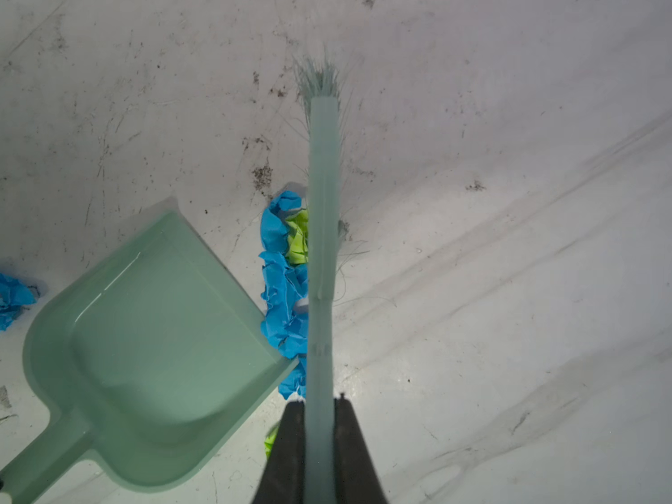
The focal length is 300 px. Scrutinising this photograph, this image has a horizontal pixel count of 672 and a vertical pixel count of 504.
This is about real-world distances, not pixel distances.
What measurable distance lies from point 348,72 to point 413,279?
0.492 ft

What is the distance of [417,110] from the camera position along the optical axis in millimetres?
221

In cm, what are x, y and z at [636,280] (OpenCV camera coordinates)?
(21.4, 1.8, 23.2)

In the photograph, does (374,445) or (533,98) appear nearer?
(533,98)

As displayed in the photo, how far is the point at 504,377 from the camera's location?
23.8 cm

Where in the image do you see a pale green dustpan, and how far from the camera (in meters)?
(151,332), 0.223 meters

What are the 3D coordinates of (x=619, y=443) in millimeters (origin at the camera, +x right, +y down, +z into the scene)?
(209, 132, 242)

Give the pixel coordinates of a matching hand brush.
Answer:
(323, 193)

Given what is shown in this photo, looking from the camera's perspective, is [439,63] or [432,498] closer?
[439,63]

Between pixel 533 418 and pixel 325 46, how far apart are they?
301 millimetres

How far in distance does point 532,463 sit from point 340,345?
167 millimetres

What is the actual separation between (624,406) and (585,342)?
0.05m

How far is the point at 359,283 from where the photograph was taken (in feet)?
0.76

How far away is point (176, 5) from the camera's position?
8.37 inches

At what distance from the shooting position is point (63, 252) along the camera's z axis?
0.23 meters

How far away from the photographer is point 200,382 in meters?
0.23

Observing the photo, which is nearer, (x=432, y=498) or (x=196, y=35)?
(x=196, y=35)

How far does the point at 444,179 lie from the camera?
225 millimetres

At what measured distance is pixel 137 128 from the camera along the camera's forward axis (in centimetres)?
22.0
